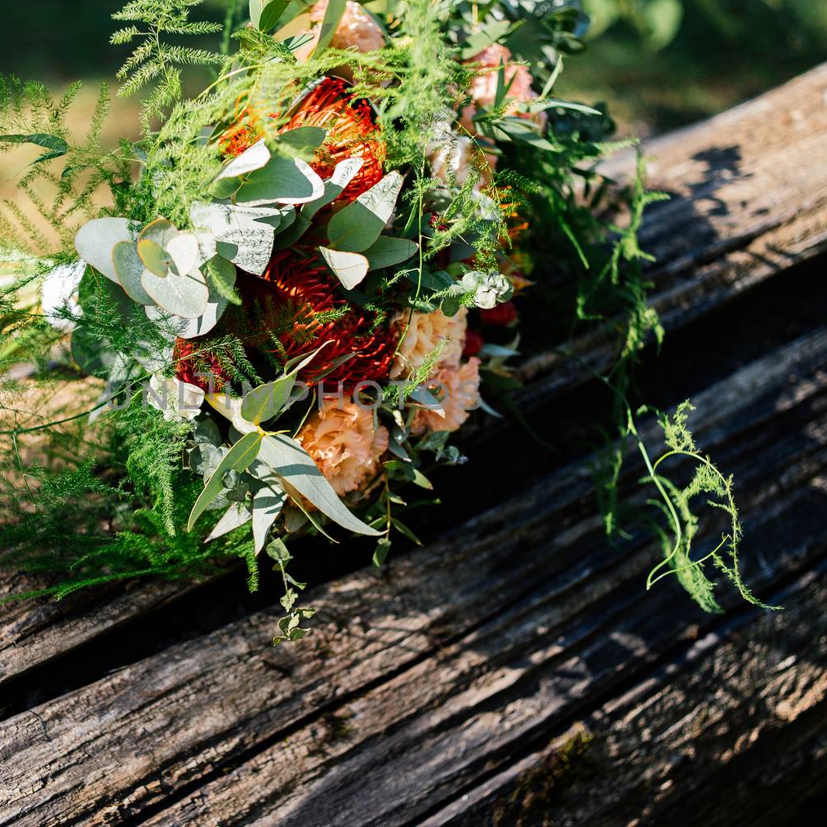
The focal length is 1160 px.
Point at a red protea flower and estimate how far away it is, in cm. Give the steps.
Position in the image: (340, 137)
Opposite edges: (237, 114), (385, 144)
Apparent size = √((385 - 237)² + (144 - 114)²) = 151 px
Actual size ≈ 9.3 cm
Distance from the camera = focal length × actual size / apparent size = 1160 × 9.3 / 151 = 71.4 cm
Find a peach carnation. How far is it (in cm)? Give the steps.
Position in the image: (344, 443)
Opposite edges: (325, 397), (362, 485)
Apparent size = √((362 - 325)² + (485 - 397)²) = 95 px
Actual size ≈ 5.8 cm
Distance from the camera = focal length × actual size / apparent size = 1160 × 5.8 / 95 = 70.8 cm
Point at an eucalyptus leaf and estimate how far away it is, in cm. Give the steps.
Position in the image: (309, 480)
Opposite edges: (264, 436), (380, 535)
Apparent size = √((380 - 264)² + (535 - 436)²) = 153 px
Actual size ≈ 9.0 cm
Distance from the camera = focal length × actual size / apparent size = 1160 × 9.0 / 153 = 68.2 cm
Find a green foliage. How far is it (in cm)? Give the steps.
Position in the image: (686, 519)
Opposite edges: (663, 415), (721, 611)
Apparent size = √((721 - 663)² + (611 - 415)²) = 204 px
Actual size ≈ 14.0 cm
Distance from the camera = focal length × actual size / apparent size = 1160 × 14.0 / 204 = 79.6 cm
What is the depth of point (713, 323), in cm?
100.6
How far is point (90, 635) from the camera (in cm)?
77.2
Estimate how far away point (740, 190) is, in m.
1.041
